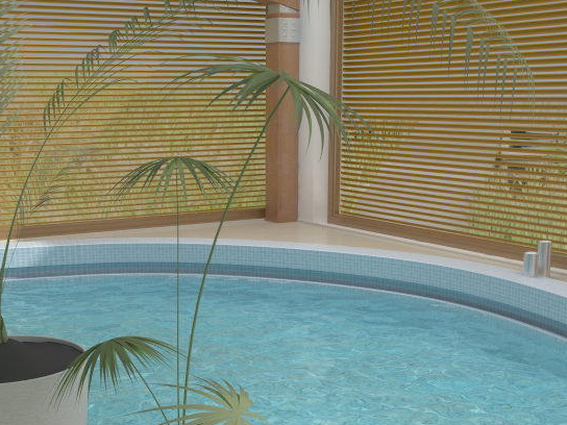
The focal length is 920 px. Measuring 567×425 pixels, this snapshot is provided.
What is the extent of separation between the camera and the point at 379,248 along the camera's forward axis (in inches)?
383

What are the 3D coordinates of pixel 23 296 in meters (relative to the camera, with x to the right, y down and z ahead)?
(-2.43, 0.78, 8.49)

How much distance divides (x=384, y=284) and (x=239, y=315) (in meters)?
1.72

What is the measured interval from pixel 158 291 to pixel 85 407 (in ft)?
17.9

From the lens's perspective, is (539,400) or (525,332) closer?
(539,400)

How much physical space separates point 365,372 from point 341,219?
5250 millimetres

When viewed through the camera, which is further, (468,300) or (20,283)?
(20,283)

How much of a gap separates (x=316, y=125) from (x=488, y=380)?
5.80 m

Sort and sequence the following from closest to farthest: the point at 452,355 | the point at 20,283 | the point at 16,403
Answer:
1. the point at 16,403
2. the point at 452,355
3. the point at 20,283

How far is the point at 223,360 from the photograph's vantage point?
6445 millimetres

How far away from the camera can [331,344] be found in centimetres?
692

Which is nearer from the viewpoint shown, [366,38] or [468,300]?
[468,300]

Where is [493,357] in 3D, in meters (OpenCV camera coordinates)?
(1.49, 1.03, 6.60)

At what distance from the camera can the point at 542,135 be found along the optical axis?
902 centimetres

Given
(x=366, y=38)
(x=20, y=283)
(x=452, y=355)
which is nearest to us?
(x=452, y=355)

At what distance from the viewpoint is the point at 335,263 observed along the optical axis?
356 inches

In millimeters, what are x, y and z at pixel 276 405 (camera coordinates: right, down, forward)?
(-39, 1166, 5515)

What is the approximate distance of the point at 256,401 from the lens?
5582 millimetres

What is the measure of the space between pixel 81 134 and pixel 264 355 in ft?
37.8

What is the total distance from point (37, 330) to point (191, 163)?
15.7 ft

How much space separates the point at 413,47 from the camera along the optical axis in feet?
34.5

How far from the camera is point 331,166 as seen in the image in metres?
11.5

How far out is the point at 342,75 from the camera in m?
11.5
